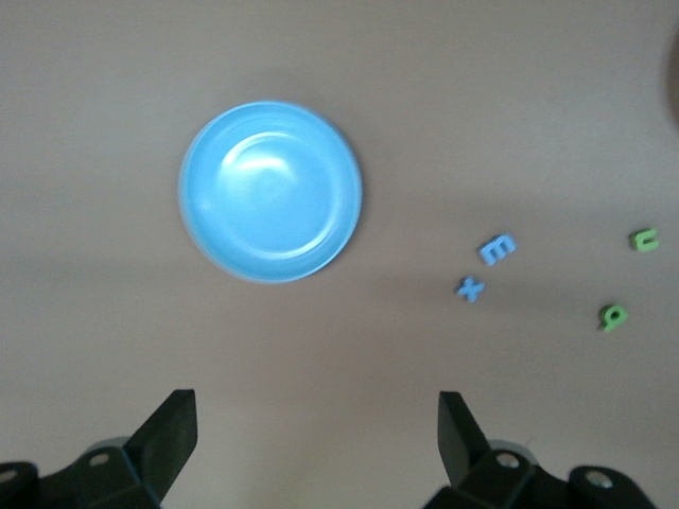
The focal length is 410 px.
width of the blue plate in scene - 8.0 inches
